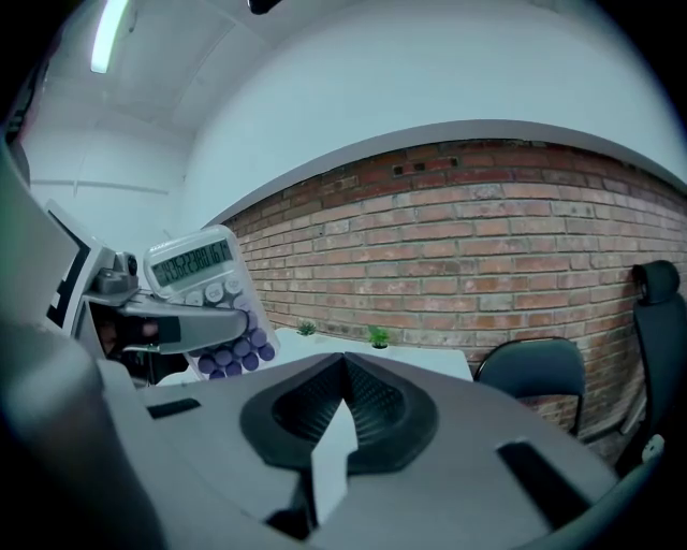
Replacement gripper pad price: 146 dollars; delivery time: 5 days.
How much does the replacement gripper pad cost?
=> 146 dollars
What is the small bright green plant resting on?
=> The small bright green plant is on the white table.
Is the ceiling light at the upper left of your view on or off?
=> Switched on
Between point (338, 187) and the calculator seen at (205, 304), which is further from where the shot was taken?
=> Point (338, 187)
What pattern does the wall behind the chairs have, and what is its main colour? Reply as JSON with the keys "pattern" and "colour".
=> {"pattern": "brick", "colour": "reddish-brown"}
